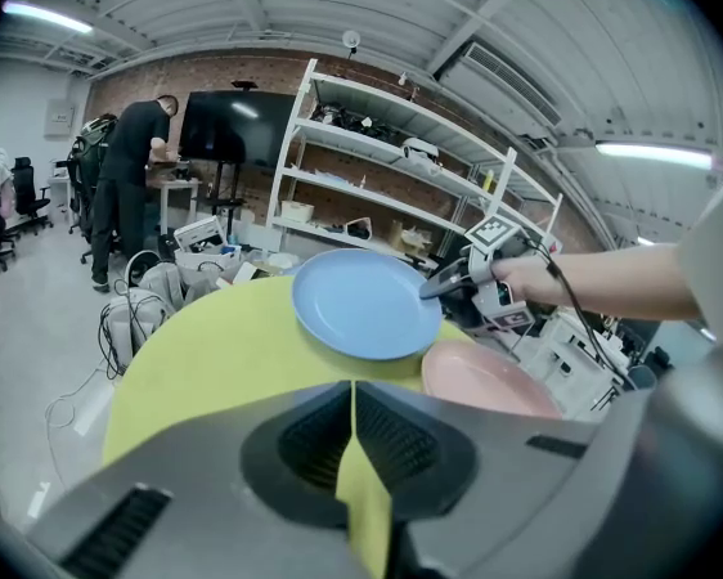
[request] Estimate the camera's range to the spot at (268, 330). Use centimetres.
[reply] 24cm
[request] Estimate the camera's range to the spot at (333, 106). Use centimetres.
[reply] 125cm
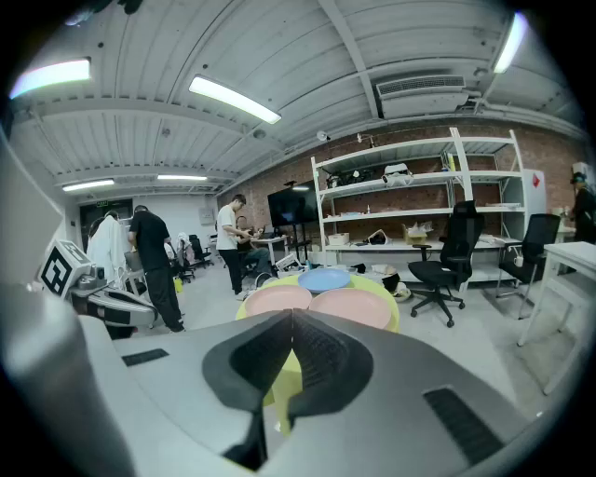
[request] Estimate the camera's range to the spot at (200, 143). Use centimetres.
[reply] 212cm
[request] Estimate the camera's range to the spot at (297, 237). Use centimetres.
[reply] 307cm
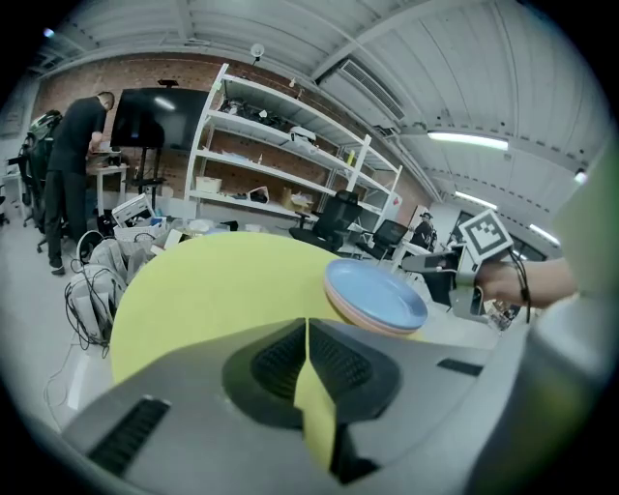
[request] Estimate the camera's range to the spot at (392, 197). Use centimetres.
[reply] 249cm
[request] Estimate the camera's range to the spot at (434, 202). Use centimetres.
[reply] 442cm
